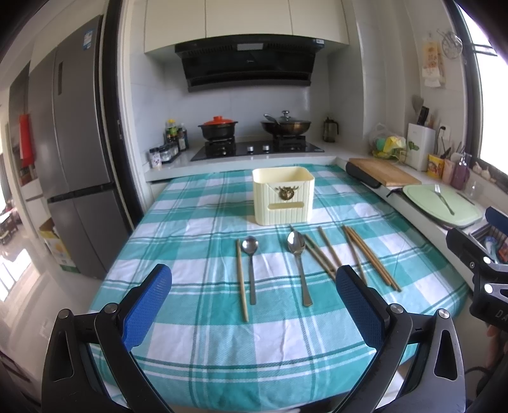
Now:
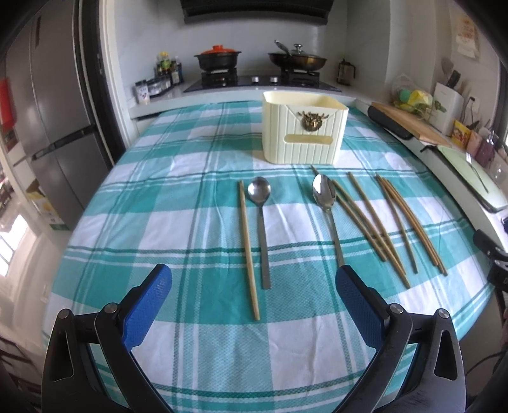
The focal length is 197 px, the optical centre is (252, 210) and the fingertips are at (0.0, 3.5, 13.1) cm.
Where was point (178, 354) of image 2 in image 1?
[196, 343]
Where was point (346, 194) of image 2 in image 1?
[314, 243]
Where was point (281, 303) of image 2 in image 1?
[261, 312]
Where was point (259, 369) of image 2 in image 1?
[247, 350]
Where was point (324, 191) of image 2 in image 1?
[295, 243]
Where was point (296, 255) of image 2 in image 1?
[273, 285]
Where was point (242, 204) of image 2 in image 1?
[239, 254]
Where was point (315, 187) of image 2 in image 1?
[289, 241]
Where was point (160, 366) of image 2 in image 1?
[182, 352]
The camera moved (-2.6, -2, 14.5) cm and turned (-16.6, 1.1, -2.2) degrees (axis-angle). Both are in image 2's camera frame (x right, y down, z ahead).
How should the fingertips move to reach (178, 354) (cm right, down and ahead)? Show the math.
In image 1: (196, 343)
Lens distortion: significant, but it mostly cancels in the depth
With the camera's turn undone = (196, 343) rotated by (16.6, -1.1, 2.2) degrees = (196, 270)
Parallax in y = 270 − 354 = -84 px
Pixels from centre = 270 − 210 = 60 px
Depth = (focal length × move down − pixels from centre × move ahead) ÷ parallax = (197 × (-2) − 60 × 14.5) ÷ (-84) = (-394 − 870) ÷ (-84) = -1264 ÷ (-84) = 15.0 cm
Right of the camera ≈ -7.5 cm
Down from the camera ≈ 14.7 cm
From the fingertips = (right, down, depth) − fingertips = (-7.5, 14.7, 15.0) − (0.0, 3.5, 13.1) = (-7.5, 11.2, 1.9) cm
Would the fingertips close on that exact spot? no
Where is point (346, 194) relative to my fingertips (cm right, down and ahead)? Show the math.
In image 1: (314, 243)
Lens distortion: too large to triangulate
Estimated depth ≈ 31.1 cm
Right of the camera ≈ 16.3 cm
Down from the camera ≈ -2.7 cm
From the fingertips = (right, down, depth) − fingertips = (16.3, -2.7, 31.1) − (0.0, 3.5, 13.1) = (16.3, -6.2, 18.0) cm
Would the fingertips close on that exact spot? no
